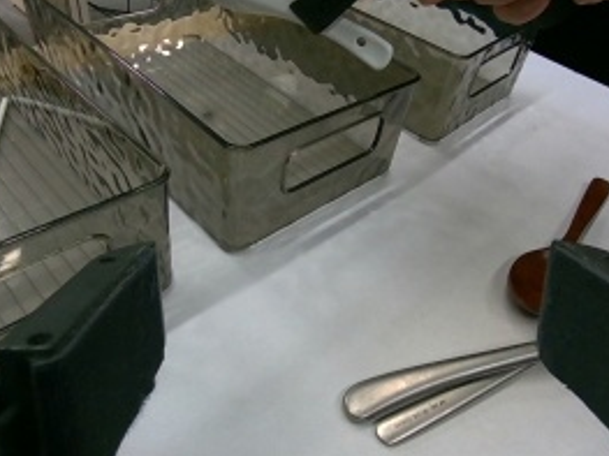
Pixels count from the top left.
Prompt: Depth reading at the surface at <524, 89>? (in m)
Response: Roughly 0.505 m.

Prompt: Depth reading at the surface at <288, 387>? (in m)
Response: Roughly 0.240 m.

Prompt: Depth reading at the surface at <288, 318>? (in m)
Response: Roughly 0.269 m.

Prompt: Depth reading at the surface at <327, 434>? (in m)
Response: Roughly 0.226 m.

Prompt: Depth reading at the surface at <290, 33>? (in m)
Response: Roughly 0.397 m.

Prompt: Depth reading at the surface at <292, 225>? (in m)
Response: Roughly 0.319 m.

